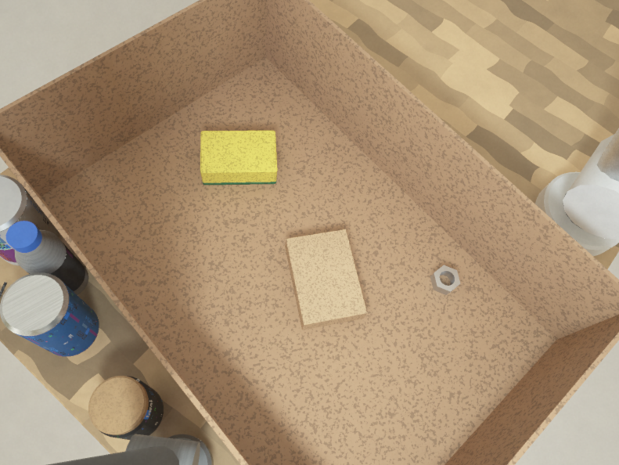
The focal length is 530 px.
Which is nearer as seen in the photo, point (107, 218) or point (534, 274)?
point (534, 274)

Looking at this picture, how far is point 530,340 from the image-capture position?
68.6 centimetres

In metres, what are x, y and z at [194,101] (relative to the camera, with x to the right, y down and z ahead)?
(-0.172, -0.196, 0.786)

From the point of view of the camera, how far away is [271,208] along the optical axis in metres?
0.727

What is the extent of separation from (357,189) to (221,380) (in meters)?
0.319

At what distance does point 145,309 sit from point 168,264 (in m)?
0.063

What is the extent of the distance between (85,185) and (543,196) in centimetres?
63.6

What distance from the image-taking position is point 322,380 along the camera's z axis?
0.641 metres

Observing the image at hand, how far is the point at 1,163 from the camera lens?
5.644ft

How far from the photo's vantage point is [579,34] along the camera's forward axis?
36.12 inches

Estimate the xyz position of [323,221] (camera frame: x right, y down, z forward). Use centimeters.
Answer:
(1.9, -1.5, 72.6)

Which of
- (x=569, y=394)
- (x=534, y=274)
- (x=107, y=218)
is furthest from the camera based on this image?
(x=107, y=218)

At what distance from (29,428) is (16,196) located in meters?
1.095

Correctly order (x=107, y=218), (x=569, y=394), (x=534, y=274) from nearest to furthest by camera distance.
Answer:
(x=569, y=394) → (x=534, y=274) → (x=107, y=218)

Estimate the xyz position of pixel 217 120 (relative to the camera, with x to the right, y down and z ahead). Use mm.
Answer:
(-135, -164, 776)

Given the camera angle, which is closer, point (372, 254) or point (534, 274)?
point (534, 274)

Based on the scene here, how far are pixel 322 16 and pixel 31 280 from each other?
1.482 ft

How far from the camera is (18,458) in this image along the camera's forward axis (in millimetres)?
1388

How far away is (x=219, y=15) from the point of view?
0.684m

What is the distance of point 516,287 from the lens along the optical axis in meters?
0.688

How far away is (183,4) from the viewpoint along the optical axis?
2060 millimetres

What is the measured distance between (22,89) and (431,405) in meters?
1.806

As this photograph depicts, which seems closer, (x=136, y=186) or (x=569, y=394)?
(x=569, y=394)
